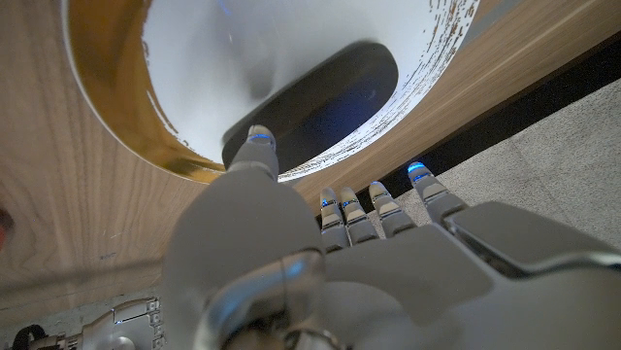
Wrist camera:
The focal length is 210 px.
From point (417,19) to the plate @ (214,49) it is 13.8 centimeters.
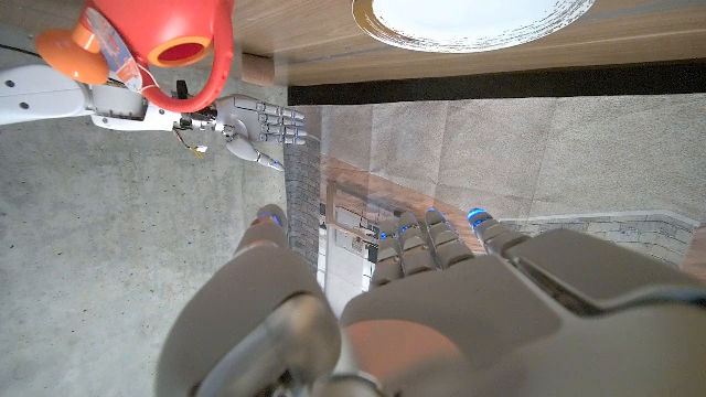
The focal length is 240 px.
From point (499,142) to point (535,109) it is 8.5 centimeters.
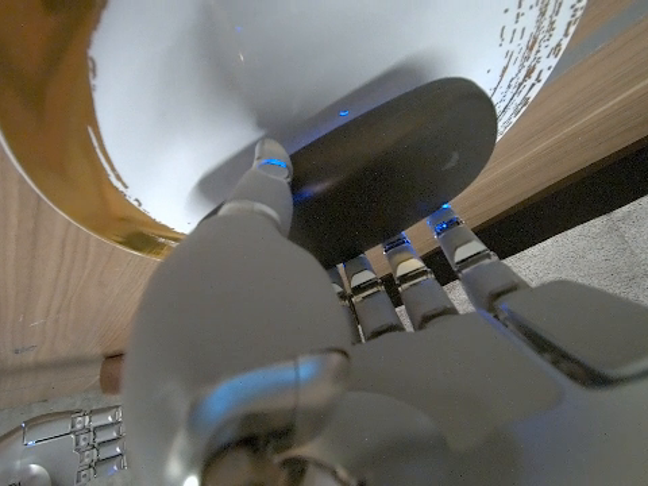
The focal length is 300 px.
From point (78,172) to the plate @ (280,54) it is 10.2 centimeters.
